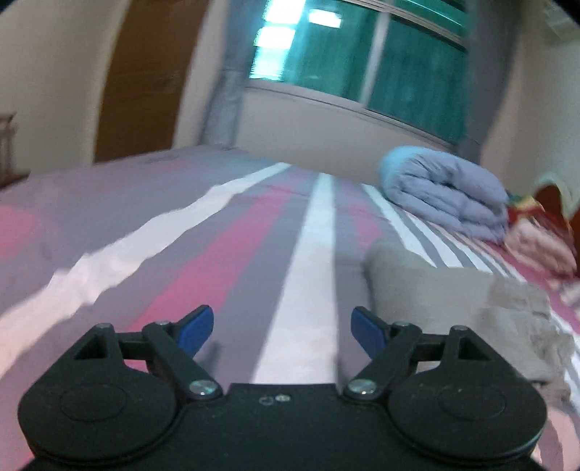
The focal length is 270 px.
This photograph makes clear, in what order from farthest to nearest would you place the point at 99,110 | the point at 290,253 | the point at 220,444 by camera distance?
the point at 99,110
the point at 290,253
the point at 220,444

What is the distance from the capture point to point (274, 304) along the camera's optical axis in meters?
0.23

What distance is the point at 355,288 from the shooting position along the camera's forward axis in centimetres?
29.0

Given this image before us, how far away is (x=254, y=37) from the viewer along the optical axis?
4.480 ft

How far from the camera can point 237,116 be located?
1644mm

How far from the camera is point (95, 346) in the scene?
76 mm

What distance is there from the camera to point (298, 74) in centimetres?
160.2

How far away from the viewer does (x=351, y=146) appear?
1664 millimetres

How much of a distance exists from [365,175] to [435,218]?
94.5cm

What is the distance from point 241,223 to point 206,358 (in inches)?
10.10

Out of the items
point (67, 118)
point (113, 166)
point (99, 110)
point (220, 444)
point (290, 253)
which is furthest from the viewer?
point (99, 110)

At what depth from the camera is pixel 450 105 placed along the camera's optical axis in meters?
1.51

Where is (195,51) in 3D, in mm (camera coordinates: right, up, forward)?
(-632, 1399, 1489)

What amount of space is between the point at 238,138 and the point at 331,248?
156.4cm

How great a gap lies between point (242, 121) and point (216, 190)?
137.0cm

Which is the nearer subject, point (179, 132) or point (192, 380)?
point (192, 380)

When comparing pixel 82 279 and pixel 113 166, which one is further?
pixel 113 166

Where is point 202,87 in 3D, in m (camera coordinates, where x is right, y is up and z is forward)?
(-0.568, 1.115, 1.590)

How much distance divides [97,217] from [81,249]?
8.8cm

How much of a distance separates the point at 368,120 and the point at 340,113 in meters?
0.20

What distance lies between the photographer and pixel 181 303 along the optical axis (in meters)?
0.20

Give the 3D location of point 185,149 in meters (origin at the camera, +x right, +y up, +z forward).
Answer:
(-0.383, 0.379, 0.956)

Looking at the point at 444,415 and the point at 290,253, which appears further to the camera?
the point at 290,253
